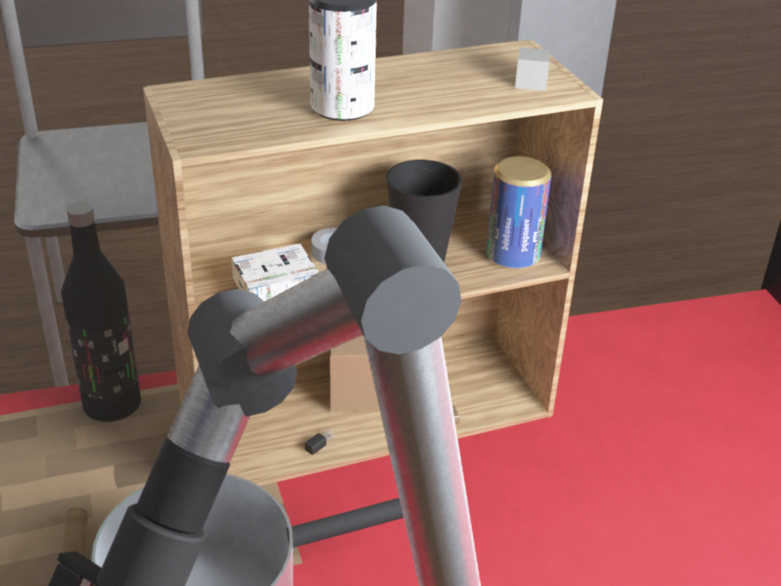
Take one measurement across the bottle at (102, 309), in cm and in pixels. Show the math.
Real size ≈ 7.3 cm
Endpoints: (66, 316), (126, 305)
Size in pixels = √((126 − 66)² + (316 − 305)²) = 61 px
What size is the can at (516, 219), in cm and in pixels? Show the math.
Real size ≈ 13.3 cm
Endpoints: (510, 269), (524, 157)
Size in pixels = √((524 − 510)² + (269 − 157)²) = 113 px
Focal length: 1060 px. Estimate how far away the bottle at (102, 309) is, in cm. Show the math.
Distance from the camera = focal length × real size ÷ size in pixels = 1060 × 7.3 ÷ 61 = 126.9 cm
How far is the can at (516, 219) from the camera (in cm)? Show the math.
Distance from the camera = focal length × real size ÷ size in pixels = 1060 × 13.3 ÷ 113 = 124.8 cm
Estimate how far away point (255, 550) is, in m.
1.196
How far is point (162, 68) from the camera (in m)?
3.797
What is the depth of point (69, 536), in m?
1.189
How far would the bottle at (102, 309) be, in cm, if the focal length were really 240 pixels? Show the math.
Distance from the camera = focal length × real size ÷ size in pixels = 240 × 7.3 ÷ 61 = 28.7 cm
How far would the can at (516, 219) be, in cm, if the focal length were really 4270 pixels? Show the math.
Distance from the camera = focal length × real size ÷ size in pixels = 4270 × 13.3 ÷ 113 = 502.6 cm
